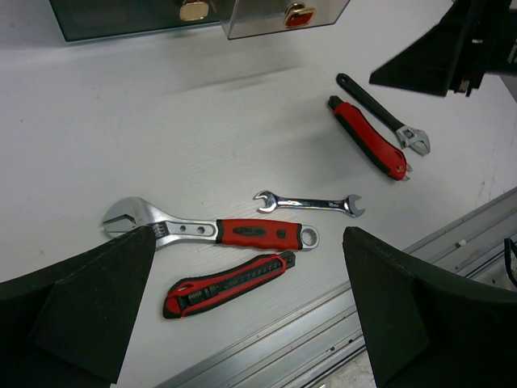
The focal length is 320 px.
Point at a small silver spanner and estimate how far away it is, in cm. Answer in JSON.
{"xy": [308, 201], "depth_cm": 41.7}
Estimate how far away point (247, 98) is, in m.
0.44
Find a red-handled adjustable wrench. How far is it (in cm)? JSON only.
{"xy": [212, 231], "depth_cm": 36.2}
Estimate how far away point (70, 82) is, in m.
0.38
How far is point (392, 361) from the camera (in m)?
0.10
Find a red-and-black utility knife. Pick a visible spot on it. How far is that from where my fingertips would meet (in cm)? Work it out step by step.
Where the fingertips would meet: pixel (248, 233), depth ≈ 14.9 cm
Red-and-black utility knife: pixel (229, 283), depth ≈ 34.4 cm
Ahead = object depth − fingertip depth = 34.4 − 14.9 = 19.5 cm
Right of the fingertips ≈ -2.8 cm
Down from the fingertips ≈ 7.6 cm
Distance = √(ahead² + right² + down²) = √(19.5² + (-2.8)² + 7.6²) = 21.1 cm
